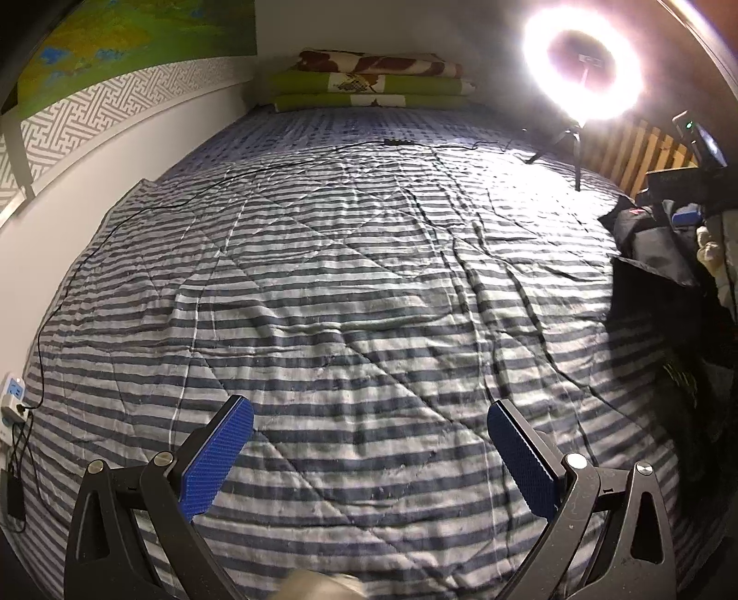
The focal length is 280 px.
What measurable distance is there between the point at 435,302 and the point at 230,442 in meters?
0.233

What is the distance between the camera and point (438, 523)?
15.5 centimetres

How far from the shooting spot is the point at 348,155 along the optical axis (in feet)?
1.764

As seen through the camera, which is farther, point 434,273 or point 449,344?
point 434,273

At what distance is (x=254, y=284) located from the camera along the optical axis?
0.975 ft

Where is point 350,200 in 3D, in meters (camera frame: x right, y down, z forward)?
(-0.033, -0.166, 0.396)

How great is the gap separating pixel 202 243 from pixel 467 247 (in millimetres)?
360

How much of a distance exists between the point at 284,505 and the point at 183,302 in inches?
9.87

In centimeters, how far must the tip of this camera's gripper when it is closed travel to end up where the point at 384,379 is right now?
10.5

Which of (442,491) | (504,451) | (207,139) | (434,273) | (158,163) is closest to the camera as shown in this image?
(504,451)

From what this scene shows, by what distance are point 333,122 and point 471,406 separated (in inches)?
38.24

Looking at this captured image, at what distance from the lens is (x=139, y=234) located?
0.385m

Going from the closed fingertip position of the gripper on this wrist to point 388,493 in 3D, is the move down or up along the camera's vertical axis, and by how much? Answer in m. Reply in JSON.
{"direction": "down", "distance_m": 0.096}

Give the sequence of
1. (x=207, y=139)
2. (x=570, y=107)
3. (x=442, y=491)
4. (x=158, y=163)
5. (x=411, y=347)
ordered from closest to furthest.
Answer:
1. (x=442, y=491)
2. (x=411, y=347)
3. (x=570, y=107)
4. (x=158, y=163)
5. (x=207, y=139)

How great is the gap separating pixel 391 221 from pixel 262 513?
346 mm

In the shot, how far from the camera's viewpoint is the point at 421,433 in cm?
20.2

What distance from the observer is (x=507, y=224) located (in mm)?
361

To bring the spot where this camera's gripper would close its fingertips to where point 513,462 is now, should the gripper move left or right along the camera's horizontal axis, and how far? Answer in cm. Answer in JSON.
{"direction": "right", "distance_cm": 5.1}

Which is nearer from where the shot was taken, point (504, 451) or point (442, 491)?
point (504, 451)

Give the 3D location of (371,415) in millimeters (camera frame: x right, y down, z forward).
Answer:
(0, 82, 213)

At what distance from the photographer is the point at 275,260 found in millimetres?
318

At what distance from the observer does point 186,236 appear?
0.364m

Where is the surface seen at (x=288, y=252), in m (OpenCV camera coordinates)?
(-0.101, -0.071, 0.325)

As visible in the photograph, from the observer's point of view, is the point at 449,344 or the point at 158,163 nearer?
the point at 449,344

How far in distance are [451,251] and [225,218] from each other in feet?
1.125

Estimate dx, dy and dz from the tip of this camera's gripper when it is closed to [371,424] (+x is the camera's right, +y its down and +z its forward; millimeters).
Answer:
(-1, 53, 78)

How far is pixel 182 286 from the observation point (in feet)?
0.968
